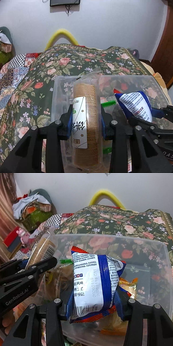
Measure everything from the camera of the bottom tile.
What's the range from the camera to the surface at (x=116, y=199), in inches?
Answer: approx. 38.6 inches
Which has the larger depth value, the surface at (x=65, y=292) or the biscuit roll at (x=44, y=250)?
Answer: the biscuit roll at (x=44, y=250)
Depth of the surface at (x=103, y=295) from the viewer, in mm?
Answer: approx. 90 millimeters
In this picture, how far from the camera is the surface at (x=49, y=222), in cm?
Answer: approx. 81.8 centimeters
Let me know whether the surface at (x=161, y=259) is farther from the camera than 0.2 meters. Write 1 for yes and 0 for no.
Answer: 0
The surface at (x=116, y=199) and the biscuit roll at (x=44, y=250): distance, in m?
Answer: approx. 1.260 meters
